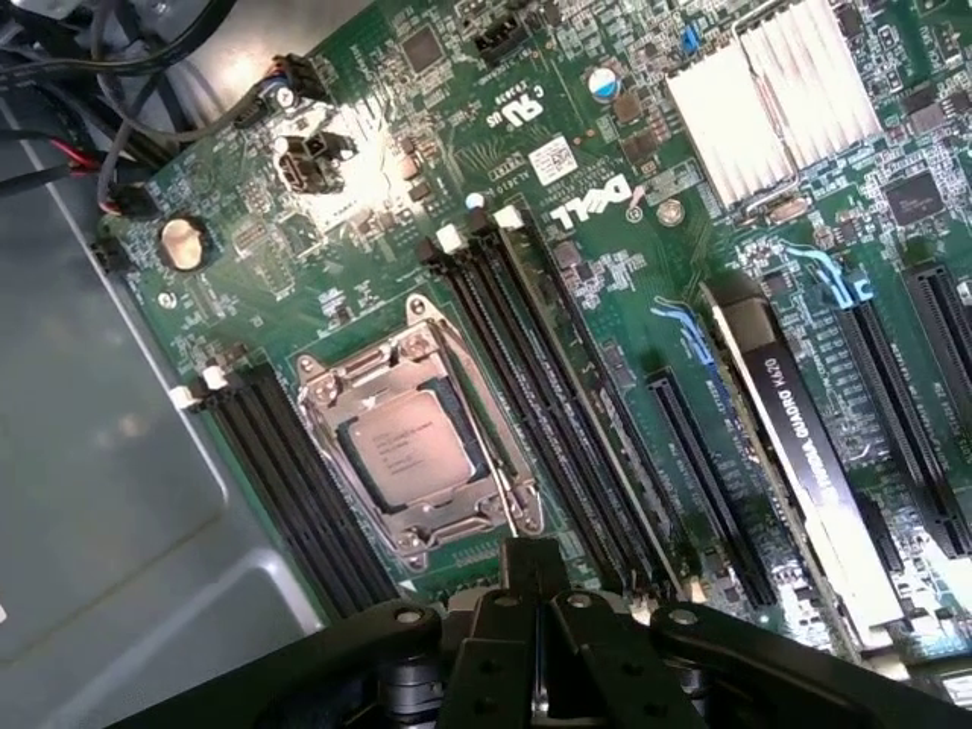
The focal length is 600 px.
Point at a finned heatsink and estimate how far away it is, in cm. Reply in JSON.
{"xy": [778, 102], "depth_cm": 16.6}
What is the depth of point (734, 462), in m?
0.21
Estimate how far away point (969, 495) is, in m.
0.19
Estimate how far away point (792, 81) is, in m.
0.16
